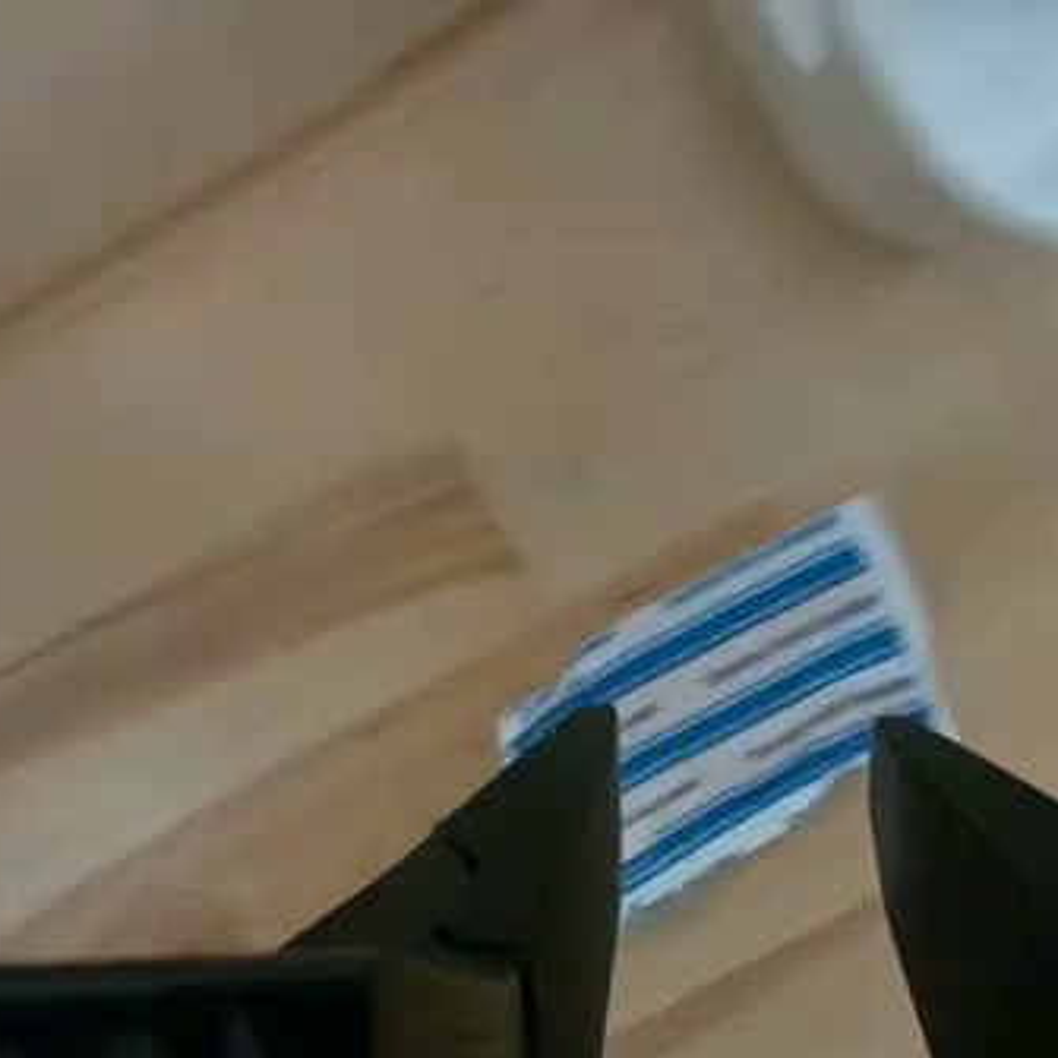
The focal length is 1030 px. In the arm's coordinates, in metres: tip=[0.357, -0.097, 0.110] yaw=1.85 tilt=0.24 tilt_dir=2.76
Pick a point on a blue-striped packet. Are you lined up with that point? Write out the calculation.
Blue-striped packet: at (753, 674)
Spot straight below the gripper: (648, 599)
Error right in the image ≈ 0.021 m
Error up in the image ≈ -0.014 m
Image right, in the arm's axes = (cos(yaw), sin(yaw)) = (cos(1.85), sin(1.85)) = (-0.276, 0.961)
Image up, in the arm's axes = (-sin(yaw), cos(yaw)) = (-0.961, -0.276)
Move = error right * image right + error up * image up = 0.021 * (-0.276, 0.961) + (-0.014) * (-0.961, -0.276) = (0.008, 0.024) m
Target = tip + move = (0.357, -0.097) + (0.008, 0.024) = (0.365, -0.073) m
Length of the move = sqrt(0.008^2 + 0.024^2) = 0.025 m
Lined up (within 0.02 m)? 0.025 >= 0.02, so no
